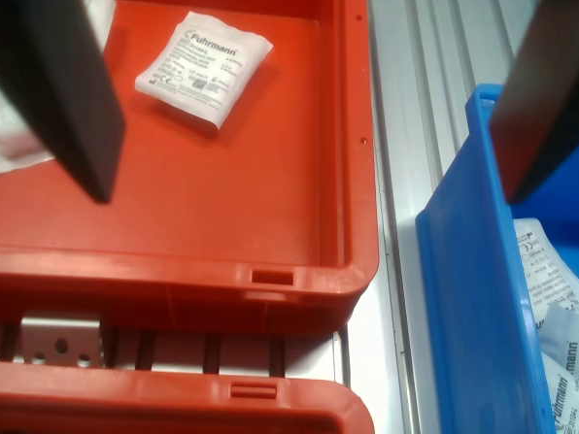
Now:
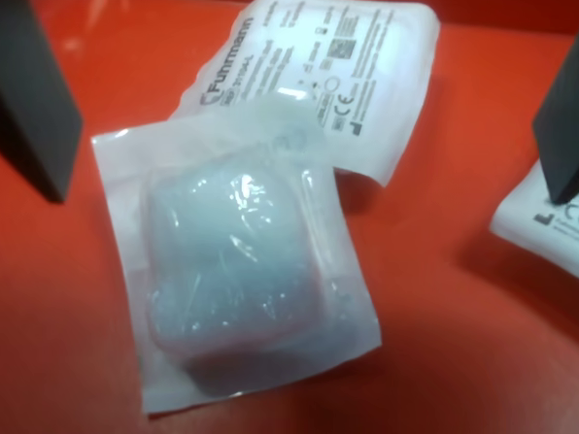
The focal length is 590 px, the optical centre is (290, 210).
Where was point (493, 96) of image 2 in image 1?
[148, 36]
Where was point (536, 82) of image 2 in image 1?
[169, 29]
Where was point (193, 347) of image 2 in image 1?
[11, 137]
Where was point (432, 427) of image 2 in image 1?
[117, 165]
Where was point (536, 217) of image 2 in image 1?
[150, 81]
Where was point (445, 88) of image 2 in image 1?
[126, 33]
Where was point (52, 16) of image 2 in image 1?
out of view
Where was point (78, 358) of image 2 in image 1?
out of view
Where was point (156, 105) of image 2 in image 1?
out of view
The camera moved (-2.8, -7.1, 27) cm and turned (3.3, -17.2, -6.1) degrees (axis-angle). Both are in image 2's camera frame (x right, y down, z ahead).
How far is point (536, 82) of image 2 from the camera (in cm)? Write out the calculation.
In image 1: (169, 29)
Lens distortion: small
Without the rotation = (169, 29) rotated by (-3.3, 17.2, 6.1) degrees = (366, 65)
Disparity in x = 366 − 536 = -170 px
Pixels from centre = 366 − 290 = 76 px
Depth = (focal length × move right − pixels from centre × move ahead) / disparity = (590 × (-2.8) − 76 × 27) / (-170) = (-1652 − 2052) / (-170) = -3704 / (-170) = 21.8 cm
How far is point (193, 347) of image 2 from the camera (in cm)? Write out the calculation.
In image 1: (11, 137)
Lens distortion: small
Without the rotation = (11, 137) rotated by (-3.3, 17.2, 6.1) degrees = (213, 159)
Disparity in y = 159 − 347 = -188 px
Pixels from centre = 159 − 210 = -51 px
Depth = (focal length × move down − pixels from centre × move ahead) / disparity = (590 × (-7.1) − (-51) × 27) / (-188) = (-4189 − (-1377)) / (-188) = -2812 / (-188) = 15.0 cm
